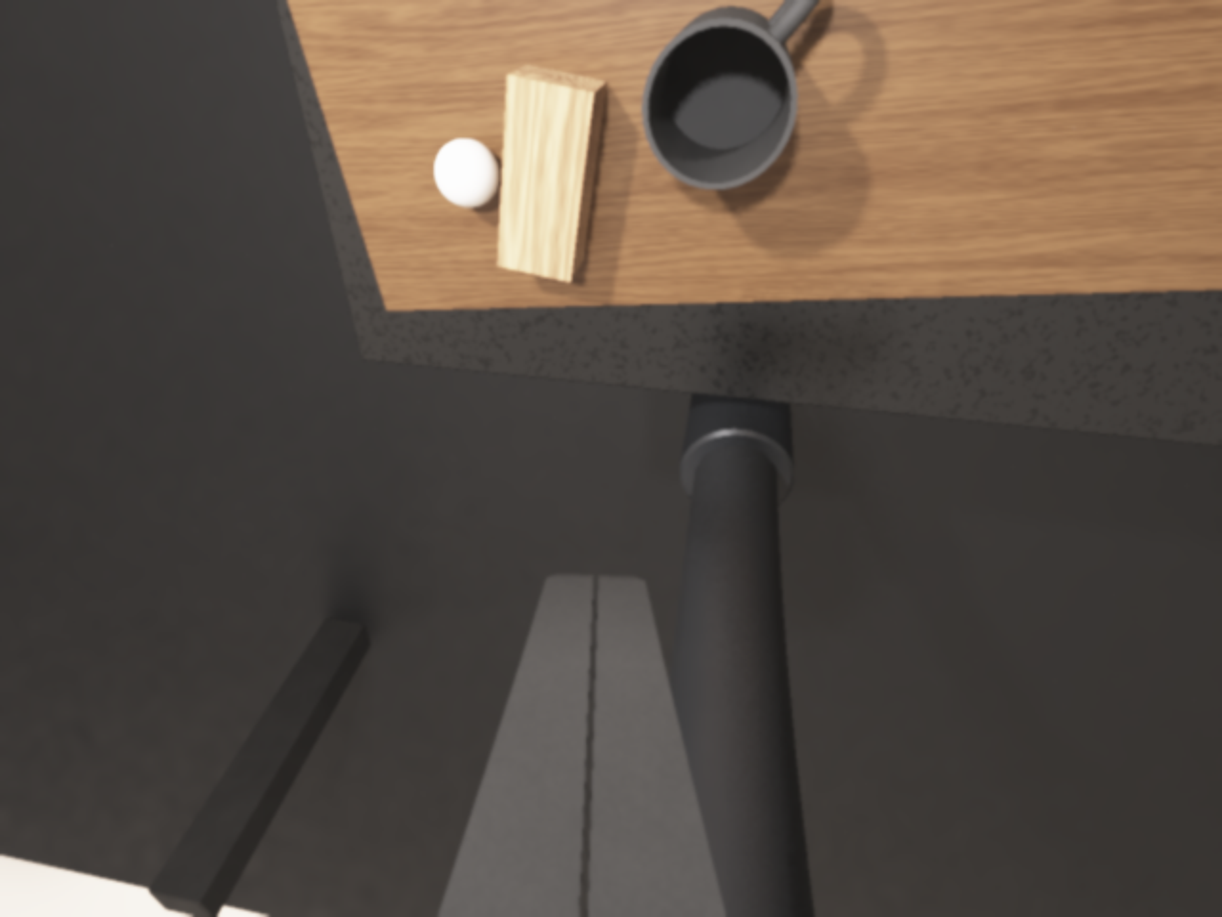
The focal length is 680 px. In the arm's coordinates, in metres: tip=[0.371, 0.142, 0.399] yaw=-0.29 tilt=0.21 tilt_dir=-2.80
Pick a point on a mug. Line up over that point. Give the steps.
Mug: at (724, 94)
Spot straight below the gripper: (720, 114)
Gap right in the picture ≈ 0.001 m
Gap up in the picture ≈ 0.011 m
Picture right, in the arm's axes = (cos(yaw), sin(yaw)) = (cos(-0.29), sin(-0.29)) = (0.958, -0.286)
Picture up, in the arm's axes = (-sin(yaw), cos(yaw)) = (0.286, 0.958)
Move = gap right × picture right + gap up × picture up = 0.001 × (0.958, -0.286) + 0.011 × (0.286, 0.958) = (0.004, 0.010) m
New position = tip + move = (0.371, 0.142) + (0.004, 0.010) = (0.375, 0.152) m
Distance to move = √(0.004² + 0.010²) = 0.011 m
Lined up before the move (within 0.02 m)? 0.011 < 0.02, so yes
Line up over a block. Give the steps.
Block: at (548, 170)
Spot straight below the gripper: (720, 114)
Gap right in the picture ≈ -0.095 m
Gap up in the picture ≈ -0.031 m
Picture right, in the arm's axes = (cos(yaw), sin(yaw)) = (cos(-0.29), sin(-0.29)) = (0.958, -0.286)
Picture up, in the arm's axes = (-sin(yaw), cos(yaw)) = (0.286, 0.958)
Move = gap right × picture right + gap up × picture up = -0.095 × (0.958, -0.286) + (-0.031) × (0.286, 0.958) = (-0.100, -0.003) m
New position = tip + move = (0.371, 0.142) + (-0.100, -0.003) = (0.271, 0.139) m
Distance to move = √((-0.100)² + (-0.003)²) = 0.100 m
Lined up before the move (within 0.02 m)? 0.100 ≥ 0.02, so no
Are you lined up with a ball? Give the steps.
Ball: at (466, 172)
Spot straight below the gripper: (720, 114)
Gap right in the picture ≈ -0.147 m
Gap up in the picture ≈ -0.036 m
Picture right, in the arm's axes = (cos(yaw), sin(yaw)) = (cos(-0.29), sin(-0.29)) = (0.958, -0.286)
Picture up, in the arm's axes = (-sin(yaw), cos(yaw)) = (0.286, 0.958)
Move = gap right × picture right + gap up × picture up = -0.147 × (0.958, -0.286) + (-0.036) × (0.286, 0.958) = (-0.151, 0.008) m
New position = tip + move = (0.371, 0.142) + (-0.151, 0.008) = (0.220, 0.150) m
Distance to move = √((-0.151)² + 0.008²) = 0.151 m
Lined up (within 0.02 m)? 0.151 ≥ 0.02, so no
